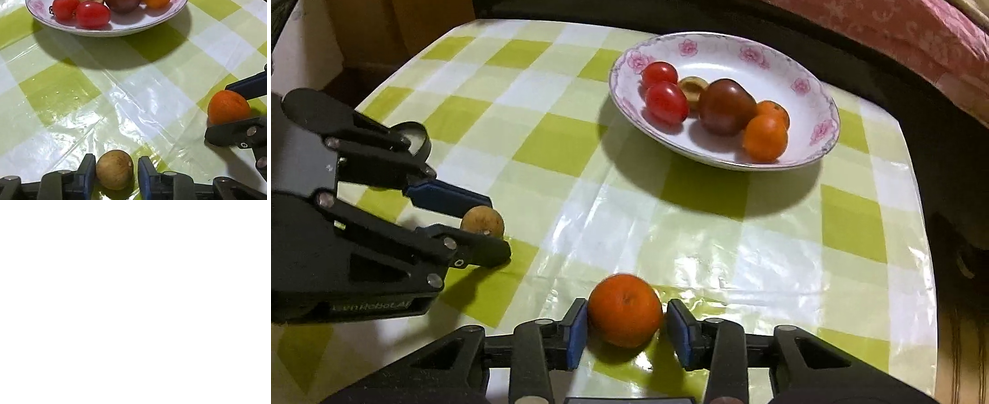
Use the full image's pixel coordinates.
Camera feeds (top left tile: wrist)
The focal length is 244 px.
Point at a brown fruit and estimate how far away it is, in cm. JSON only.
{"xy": [114, 169], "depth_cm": 14.0}
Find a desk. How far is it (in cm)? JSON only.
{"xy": [63, 100], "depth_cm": 20.2}
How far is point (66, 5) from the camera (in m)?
0.227
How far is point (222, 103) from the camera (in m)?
0.167
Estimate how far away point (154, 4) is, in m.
0.243
